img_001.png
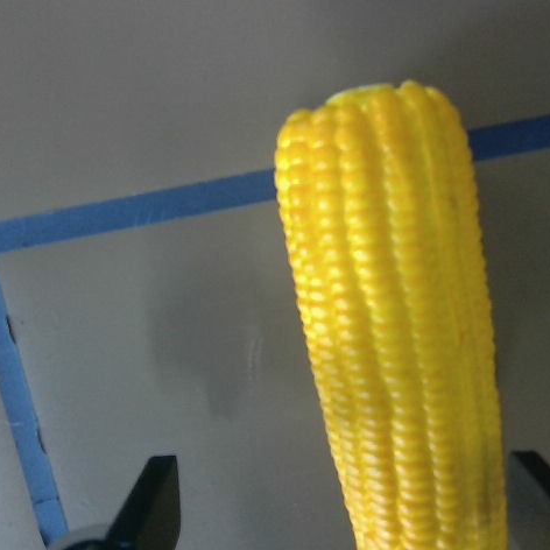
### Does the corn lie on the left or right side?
right

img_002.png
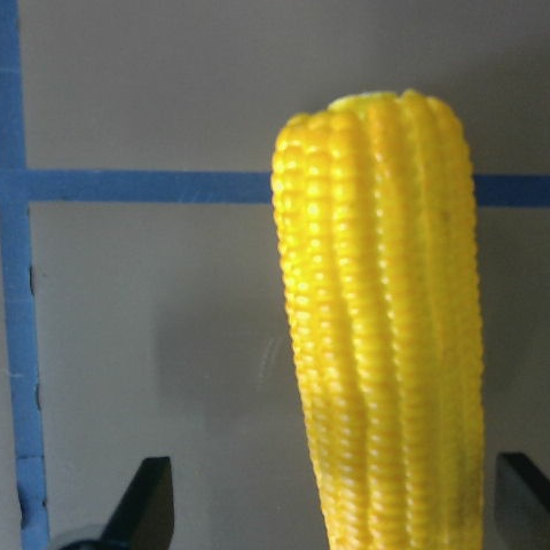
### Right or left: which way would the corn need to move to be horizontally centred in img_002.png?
left

